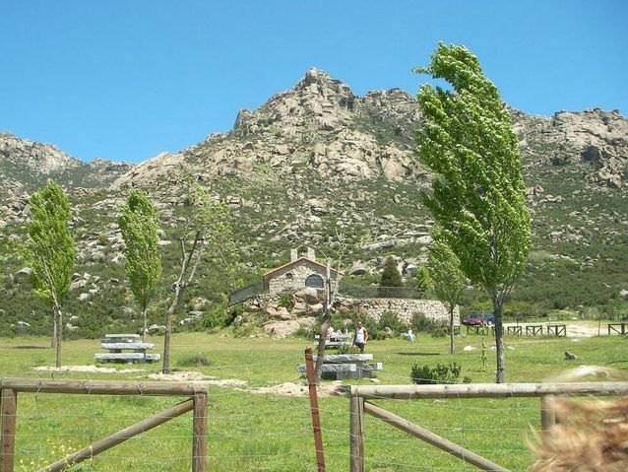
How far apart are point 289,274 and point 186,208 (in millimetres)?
33505

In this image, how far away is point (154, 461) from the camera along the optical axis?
337 inches

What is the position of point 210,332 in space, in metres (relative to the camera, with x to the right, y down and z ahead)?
(-6.77, 6.29, 42.66)

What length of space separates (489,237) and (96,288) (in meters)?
39.8

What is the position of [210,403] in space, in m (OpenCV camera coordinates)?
(-2.23, 3.60, 14.08)

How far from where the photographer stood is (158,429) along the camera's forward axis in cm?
1111

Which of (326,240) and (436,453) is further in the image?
(326,240)

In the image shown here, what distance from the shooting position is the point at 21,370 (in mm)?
20862

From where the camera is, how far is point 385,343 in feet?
120

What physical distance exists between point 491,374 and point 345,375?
484 cm

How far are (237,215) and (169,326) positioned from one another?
56.0 m

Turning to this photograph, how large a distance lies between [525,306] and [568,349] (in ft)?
82.7

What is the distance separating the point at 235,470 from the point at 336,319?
33.5 m

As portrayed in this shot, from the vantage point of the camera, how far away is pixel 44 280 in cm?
3328

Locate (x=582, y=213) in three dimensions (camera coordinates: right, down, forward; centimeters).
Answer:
(3272, -276, 7981)

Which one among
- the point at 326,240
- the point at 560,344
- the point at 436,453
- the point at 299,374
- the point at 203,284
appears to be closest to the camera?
the point at 436,453

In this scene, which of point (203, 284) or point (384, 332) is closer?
point (384, 332)

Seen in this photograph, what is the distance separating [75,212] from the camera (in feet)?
235

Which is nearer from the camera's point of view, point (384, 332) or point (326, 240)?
point (384, 332)

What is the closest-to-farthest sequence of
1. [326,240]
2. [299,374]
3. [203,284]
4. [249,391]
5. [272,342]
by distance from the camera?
[249,391] → [299,374] → [272,342] → [203,284] → [326,240]

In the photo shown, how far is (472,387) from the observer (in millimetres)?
6153

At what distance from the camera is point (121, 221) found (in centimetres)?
3422

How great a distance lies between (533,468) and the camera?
4.77ft
